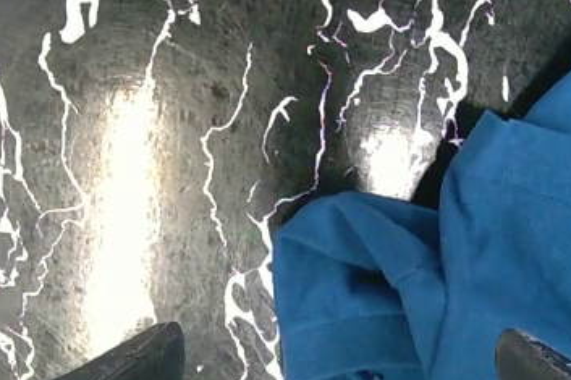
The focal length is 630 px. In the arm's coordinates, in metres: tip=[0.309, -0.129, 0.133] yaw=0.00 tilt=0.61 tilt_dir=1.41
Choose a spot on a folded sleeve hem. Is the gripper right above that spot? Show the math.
Folded sleeve hem: pixel (363, 324)
Going straight down, the gripper lands at: (313, 243)
Offset right in the picture ≈ 0.020 m
Offset up in the picture ≈ -0.034 m
Picture right, in the arm's axes = (cos(yaw), sin(yaw)) = (cos(0.00), sin(0.00)) = (1.000, 0.000)
Picture up, in the arm's axes = (-sin(yaw), cos(yaw)) = (0.000, 1.000)
Move = offset right · picture right + offset up · picture up = 0.020 · (1.000, 0.000) + (-0.034) · (0.000, 1.000) = (0.020, -0.034) m
New position = tip + move = (0.309, -0.129) + (0.020, -0.034) = (0.329, -0.163) m
Distance to move = √(0.020² + (-0.034)²) = 0.039 m
Lined up (within 0.02 m)? 0.039 ≥ 0.02, so no
